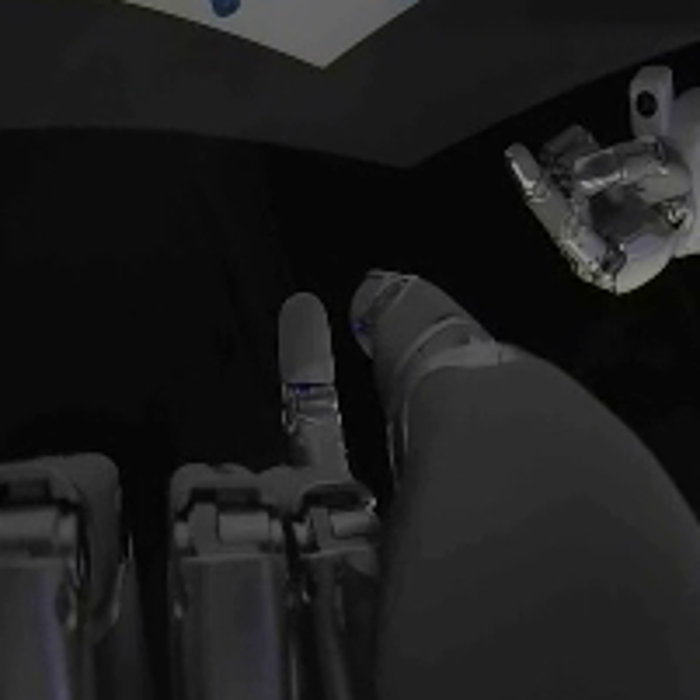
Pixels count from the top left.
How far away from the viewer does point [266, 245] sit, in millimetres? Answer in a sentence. Along the camera's viewing axis, point [266, 245] is 823 millimetres out.
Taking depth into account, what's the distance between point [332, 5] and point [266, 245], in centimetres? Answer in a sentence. The estimated distance from point [266, 245] to point [332, 5] is 51.8 centimetres.
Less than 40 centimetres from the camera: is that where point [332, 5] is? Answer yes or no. Yes
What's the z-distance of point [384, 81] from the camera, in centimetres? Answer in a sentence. The estimated depth of point [384, 81] from the camera is 48.8 centimetres.
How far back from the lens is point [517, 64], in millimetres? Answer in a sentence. The camera sees point [517, 64] at a depth of 530 millimetres.
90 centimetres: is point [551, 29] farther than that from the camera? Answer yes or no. No
